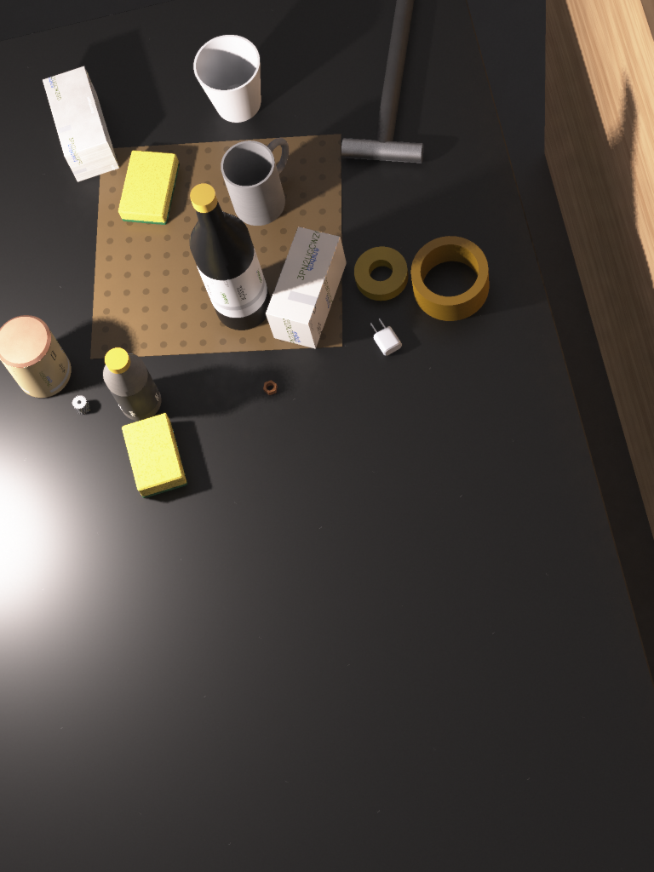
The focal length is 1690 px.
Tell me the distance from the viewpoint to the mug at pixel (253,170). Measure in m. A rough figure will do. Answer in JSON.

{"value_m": 2.3}

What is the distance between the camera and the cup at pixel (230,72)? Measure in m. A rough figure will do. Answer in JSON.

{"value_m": 2.4}

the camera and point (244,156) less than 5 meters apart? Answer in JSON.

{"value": true}

